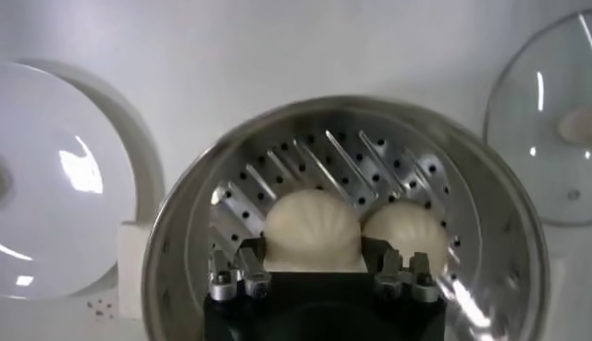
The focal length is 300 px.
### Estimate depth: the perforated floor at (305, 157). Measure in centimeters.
roughly 28 cm

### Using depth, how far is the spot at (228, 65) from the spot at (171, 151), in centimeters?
roughly 14 cm

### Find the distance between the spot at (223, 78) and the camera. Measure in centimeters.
roughly 40 cm

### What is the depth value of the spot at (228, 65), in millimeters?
roughly 401 mm

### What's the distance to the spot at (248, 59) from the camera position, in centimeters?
roughly 40 cm

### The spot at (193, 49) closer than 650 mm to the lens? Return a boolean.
true

